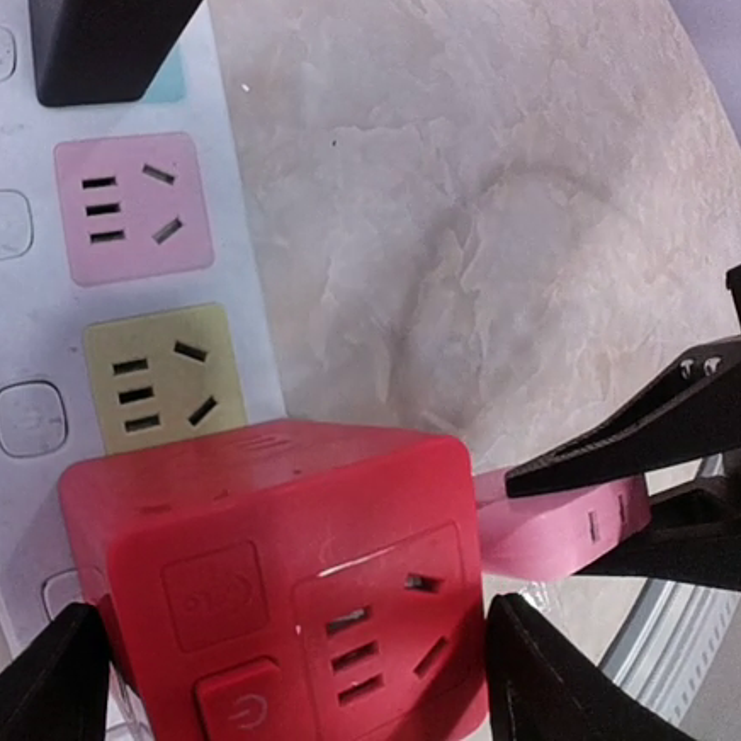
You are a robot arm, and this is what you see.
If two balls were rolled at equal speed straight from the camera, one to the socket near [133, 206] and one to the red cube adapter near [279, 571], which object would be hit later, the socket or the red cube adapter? The socket.
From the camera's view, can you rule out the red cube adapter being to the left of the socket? Yes.
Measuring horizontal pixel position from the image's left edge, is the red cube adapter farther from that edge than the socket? Yes.
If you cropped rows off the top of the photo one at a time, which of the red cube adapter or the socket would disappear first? The socket.
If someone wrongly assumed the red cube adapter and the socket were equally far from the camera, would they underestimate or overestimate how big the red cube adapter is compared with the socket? Overestimate.
